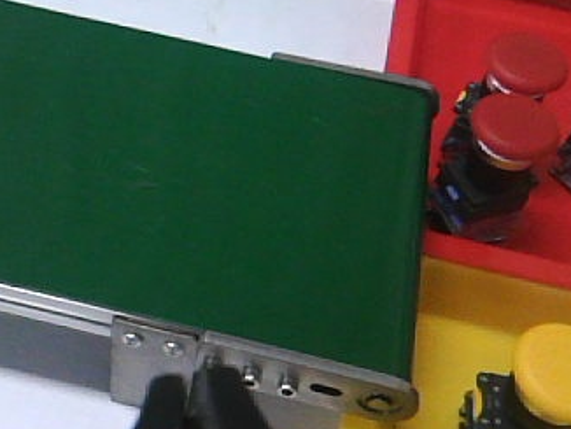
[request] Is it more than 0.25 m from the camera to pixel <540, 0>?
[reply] yes
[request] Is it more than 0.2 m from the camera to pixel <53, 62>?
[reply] yes
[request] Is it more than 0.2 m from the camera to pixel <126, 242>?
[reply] yes
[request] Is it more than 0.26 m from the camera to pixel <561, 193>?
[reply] yes
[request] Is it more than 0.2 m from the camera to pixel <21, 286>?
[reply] yes
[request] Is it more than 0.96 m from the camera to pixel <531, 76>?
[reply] no
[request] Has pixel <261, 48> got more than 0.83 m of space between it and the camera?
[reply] no
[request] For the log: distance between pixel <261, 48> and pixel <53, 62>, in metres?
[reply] ~0.163 m
